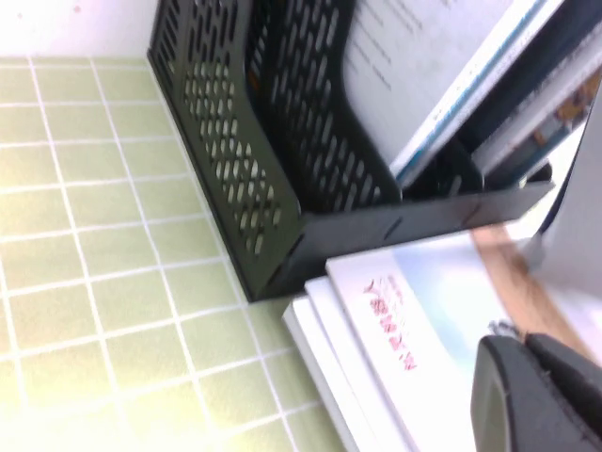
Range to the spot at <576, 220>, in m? around 0.435 metres
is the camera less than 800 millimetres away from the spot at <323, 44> yes
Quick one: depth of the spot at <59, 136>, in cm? around 44.1 centimetres
